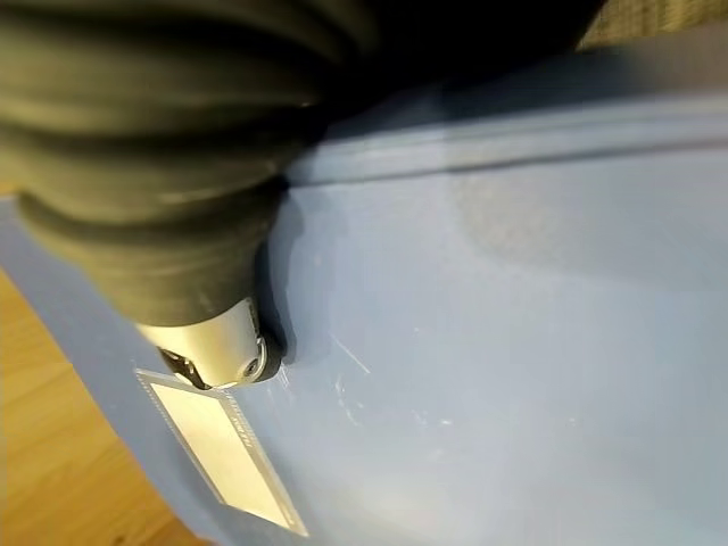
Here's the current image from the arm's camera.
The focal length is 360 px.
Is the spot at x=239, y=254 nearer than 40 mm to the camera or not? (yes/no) no
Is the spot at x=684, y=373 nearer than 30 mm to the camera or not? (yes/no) no
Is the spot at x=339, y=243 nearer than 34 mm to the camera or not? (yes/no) no
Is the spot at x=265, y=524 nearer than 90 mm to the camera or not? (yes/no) no
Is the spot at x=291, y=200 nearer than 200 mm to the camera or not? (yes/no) yes
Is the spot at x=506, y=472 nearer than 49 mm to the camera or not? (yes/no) no
